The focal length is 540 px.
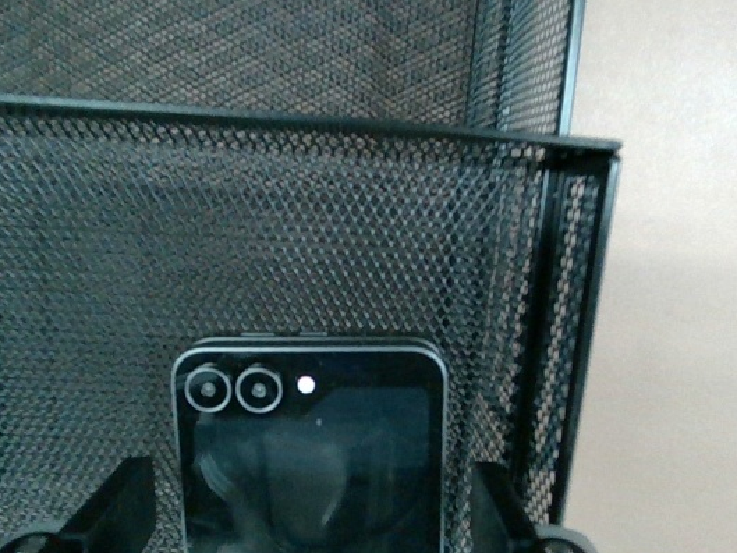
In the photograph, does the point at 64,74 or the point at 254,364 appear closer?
the point at 254,364

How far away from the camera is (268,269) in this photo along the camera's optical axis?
0.876ft

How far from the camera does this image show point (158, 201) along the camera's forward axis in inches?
10.12

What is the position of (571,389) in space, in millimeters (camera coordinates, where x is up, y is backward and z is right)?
(-29, -140, 52)

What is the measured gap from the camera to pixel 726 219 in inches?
11.20

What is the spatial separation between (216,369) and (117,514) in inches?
1.58

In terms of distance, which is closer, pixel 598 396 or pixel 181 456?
pixel 181 456

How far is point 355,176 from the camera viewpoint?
0.261 meters

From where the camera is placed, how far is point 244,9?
25.0 cm

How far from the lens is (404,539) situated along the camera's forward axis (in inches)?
5.72

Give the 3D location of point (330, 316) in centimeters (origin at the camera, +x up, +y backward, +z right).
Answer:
(-2.0, -27.2, -1.9)

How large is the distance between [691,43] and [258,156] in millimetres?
218

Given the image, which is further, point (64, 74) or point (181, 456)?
point (64, 74)

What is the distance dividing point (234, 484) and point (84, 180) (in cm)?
18.2

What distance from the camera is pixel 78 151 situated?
25.2 centimetres

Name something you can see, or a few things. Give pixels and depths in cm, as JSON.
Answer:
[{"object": "small black phone", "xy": [308, 478], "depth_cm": 14.1}]

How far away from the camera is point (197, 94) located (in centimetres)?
25.7
